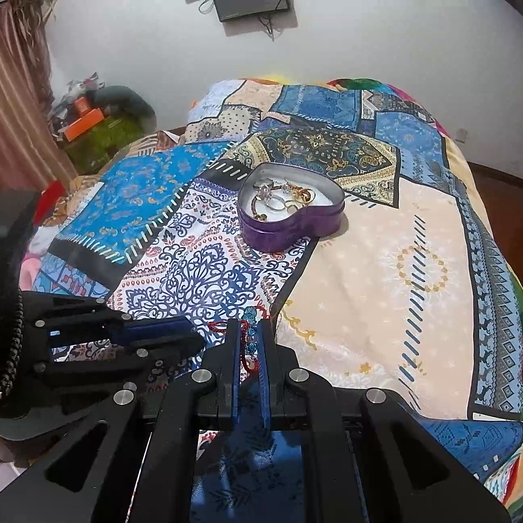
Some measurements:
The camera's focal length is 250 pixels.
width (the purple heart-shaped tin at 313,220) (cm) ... 9.4
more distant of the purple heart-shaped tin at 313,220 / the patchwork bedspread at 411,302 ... purple heart-shaped tin
